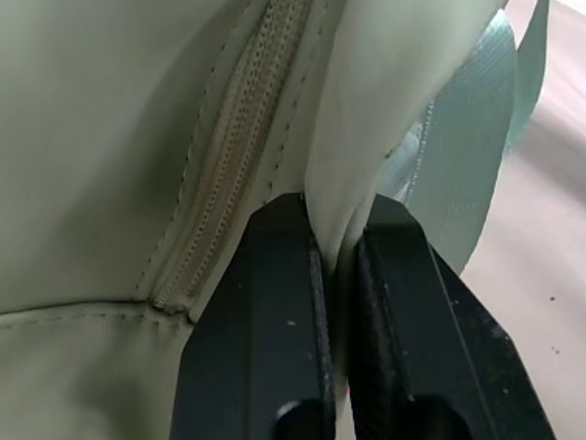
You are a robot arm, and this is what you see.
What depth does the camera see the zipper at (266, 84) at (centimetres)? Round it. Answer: 9 cm from the camera.
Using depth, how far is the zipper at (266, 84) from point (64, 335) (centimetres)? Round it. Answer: roughly 6 cm
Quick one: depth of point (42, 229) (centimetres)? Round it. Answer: Point (42, 229) sits about 10 cm away.
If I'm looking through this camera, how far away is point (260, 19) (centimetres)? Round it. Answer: Roughly 9 cm.
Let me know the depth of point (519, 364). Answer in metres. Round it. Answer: It's roughly 0.06 m from the lens.
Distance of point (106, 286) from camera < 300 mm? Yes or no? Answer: Yes.
